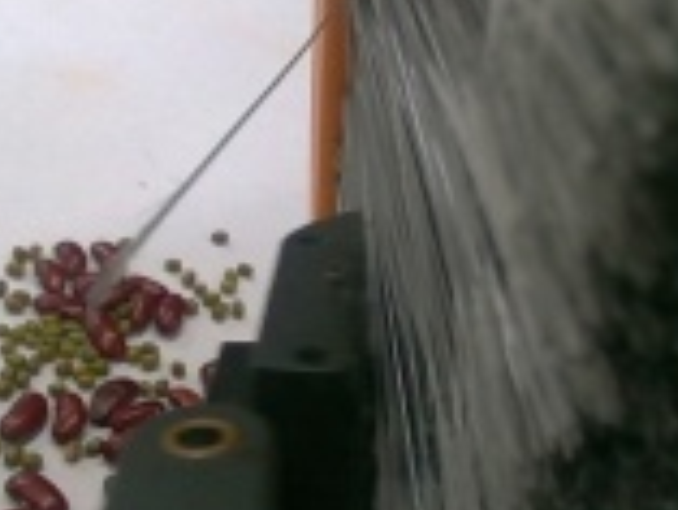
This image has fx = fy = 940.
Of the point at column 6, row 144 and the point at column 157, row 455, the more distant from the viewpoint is the point at column 6, row 144.
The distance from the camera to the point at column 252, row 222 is 33 cm.
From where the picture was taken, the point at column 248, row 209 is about 33 cm away.
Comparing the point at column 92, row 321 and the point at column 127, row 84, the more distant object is the point at column 127, row 84.
